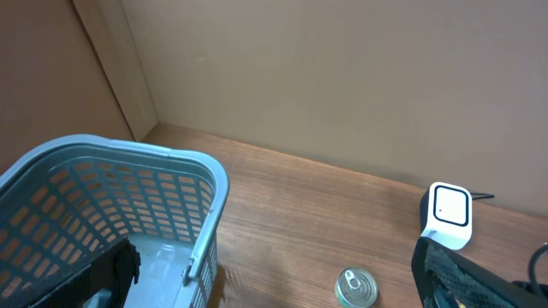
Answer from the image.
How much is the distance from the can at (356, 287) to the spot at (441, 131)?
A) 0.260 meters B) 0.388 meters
B
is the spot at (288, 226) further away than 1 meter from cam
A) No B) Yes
A
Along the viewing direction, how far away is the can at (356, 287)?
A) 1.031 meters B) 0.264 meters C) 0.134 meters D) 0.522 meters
D
